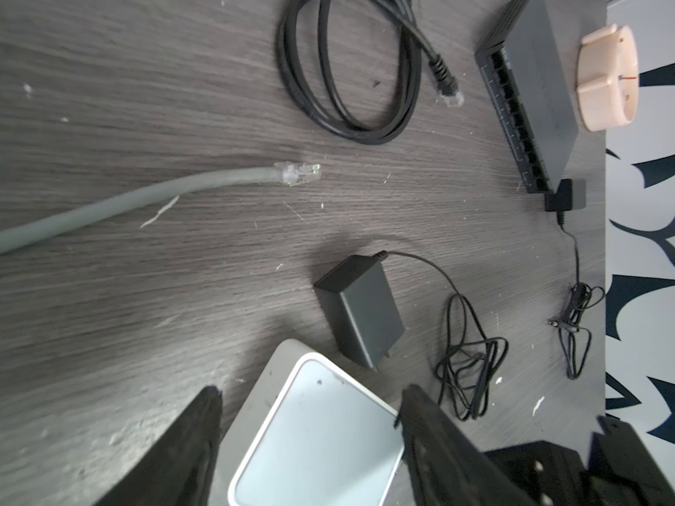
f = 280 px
Which side of centre, right or left, is the only one the switch is absent from?
left
Suppose the image is rotated 180 degrees. Which of the switch or the black power adapter would end up nearer the top edge?
the black power adapter
If the box drawn around the switch is expanded until it covers the black power adapter too, which vertical edge of the box stays where it was, the right or left one?
right
Judging sizes from this photo as if everything were the same distance away, would you overestimate or underestimate the size of the black power adapter relative to the switch?
overestimate
